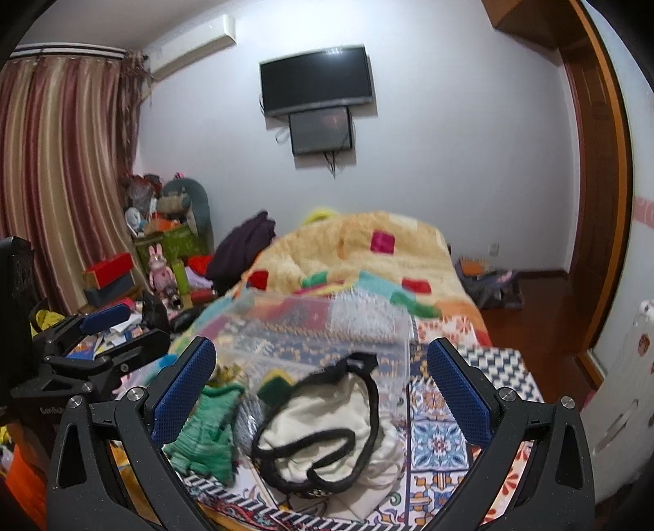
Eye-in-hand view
[request] What's the additional depth of the surface at (147, 133) compared with the surface at (296, 94)? Reply in plain English.
[reply] The depth of the surface at (147, 133) exceeds that of the surface at (296, 94) by 0.32 metres.
[request] How far from the camera would you say the surface at (345, 351) is? Reply in plain English.
[reply] The depth at the surface at (345, 351) is 0.37 metres.
[request] Tell me the distance between the camera and the surface at (516, 296). Reply in plain English.
[reply] From the lens, the surface at (516, 296) is about 1.26 metres away.
[request] What's the camera depth reading for the surface at (230, 271)? Reply in plain English.
[reply] Seen from the camera, the surface at (230, 271) lies at a depth of 0.99 metres.
